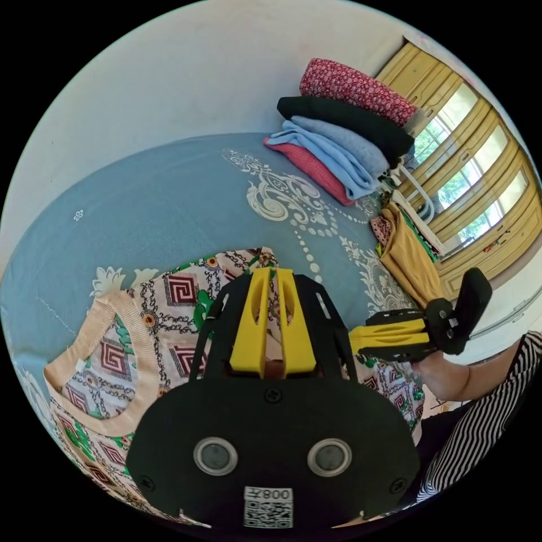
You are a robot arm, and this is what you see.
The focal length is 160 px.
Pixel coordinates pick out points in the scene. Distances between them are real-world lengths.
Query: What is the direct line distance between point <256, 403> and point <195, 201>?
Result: The distance is about 25.5 cm.
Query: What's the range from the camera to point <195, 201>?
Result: Somewhere near 21.0 cm.
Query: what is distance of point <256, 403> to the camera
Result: The camera is 4.4 cm from point <256, 403>.
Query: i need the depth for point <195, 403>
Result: That's 4.2 cm.
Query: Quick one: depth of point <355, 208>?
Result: It's about 44.1 cm away.
